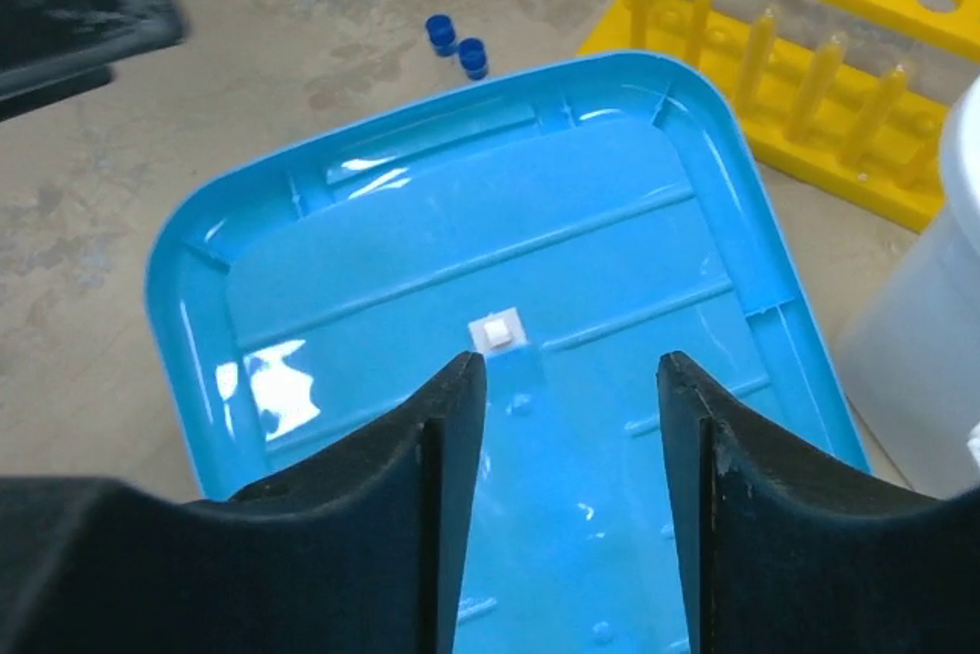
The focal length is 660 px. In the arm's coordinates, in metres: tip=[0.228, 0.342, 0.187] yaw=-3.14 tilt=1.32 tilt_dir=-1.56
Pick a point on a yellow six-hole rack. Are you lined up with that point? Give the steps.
Yellow six-hole rack: pixel (839, 126)
Where the gripper would land if lowered straight down: (585, 460)
Offset right in the image ~ 0.139 m
Offset up in the image ~ 0.185 m
Image right, in the arm's axes = (cos(yaw), sin(yaw)) = (cos(-3.14), sin(-3.14)) = (-1.000, -0.002)
Image up, in the arm's axes = (-sin(yaw), cos(yaw)) = (0.002, -1.000)
Move = offset right * image right + offset up * image up = 0.139 * (-1.000, -0.002) + 0.185 * (0.002, -1.000) = (-0.139, -0.185) m
New position = tip + move = (0.228, 0.342) + (-0.139, -0.185) = (0.089, 0.157) m
Distance to move = sqrt((-0.139)**2 + (-0.185)**2) = 0.231 m
Lined up (within 0.02 m)? 0.231 >= 0.02, so no
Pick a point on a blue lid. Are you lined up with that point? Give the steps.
Blue lid: pixel (541, 201)
Where the gripper would land if lowered straight down: (585, 460)
Offset right in the image ~ -0.016 m
Offset up in the image ~ 0.098 m
Image right, in the arm's axes = (cos(yaw), sin(yaw)) = (cos(-3.14), sin(-3.14)) = (-1.000, -0.002)
Image up, in the arm's axes = (-sin(yaw), cos(yaw)) = (0.002, -1.000)
Move = offset right * image right + offset up * image up = -0.016 * (-1.000, -0.002) + 0.098 * (0.002, -1.000) = (0.016, -0.098) m
New position = tip + move = (0.228, 0.342) + (0.016, -0.098) = (0.244, 0.244) m
Distance to move = sqrt(0.016**2 + (-0.098)**2) = 0.099 m
Lined up (within 0.02 m)? 0.099 >= 0.02, so no
